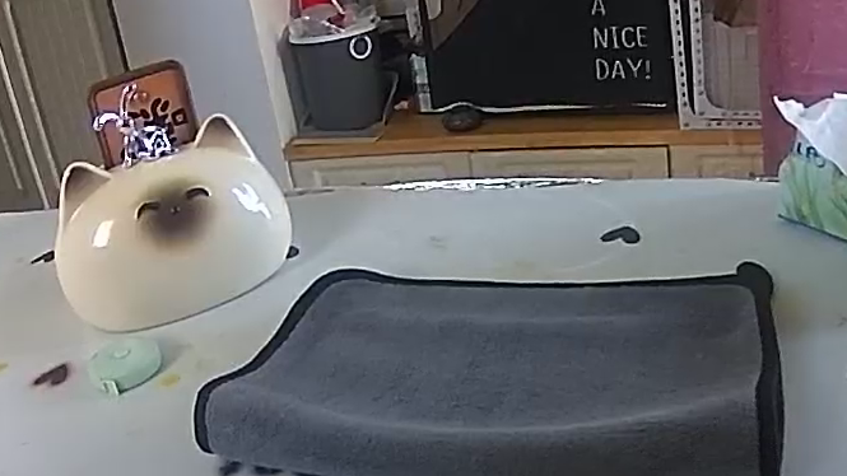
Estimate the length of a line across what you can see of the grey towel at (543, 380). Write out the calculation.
Physical span ≈ 29.0 cm
Endpoints: (204, 387), (780, 376)
Apparent span = √((780 - 204)² + (387 - 376)²) = 576 px
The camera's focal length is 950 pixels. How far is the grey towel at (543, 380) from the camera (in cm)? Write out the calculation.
Distance from the camera = focal length · physical span / apparent span = 950 · 29.0 / 576 = 47.8 cm
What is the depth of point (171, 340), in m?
0.602
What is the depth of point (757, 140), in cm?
203.9
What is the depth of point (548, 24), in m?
2.093
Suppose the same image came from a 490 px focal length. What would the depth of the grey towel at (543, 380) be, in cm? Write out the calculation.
Distance from the camera = focal length · physical span / apparent span = 490 · 29.0 / 576 = 24.7 cm
